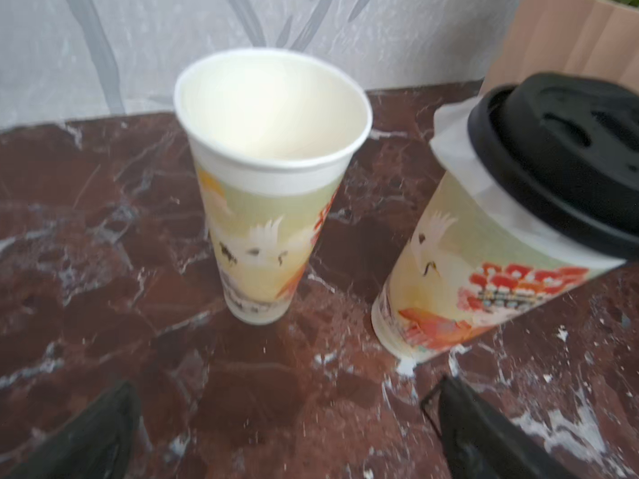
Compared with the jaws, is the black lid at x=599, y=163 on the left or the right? Right
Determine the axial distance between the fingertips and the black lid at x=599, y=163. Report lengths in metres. Approximately 0.039 m
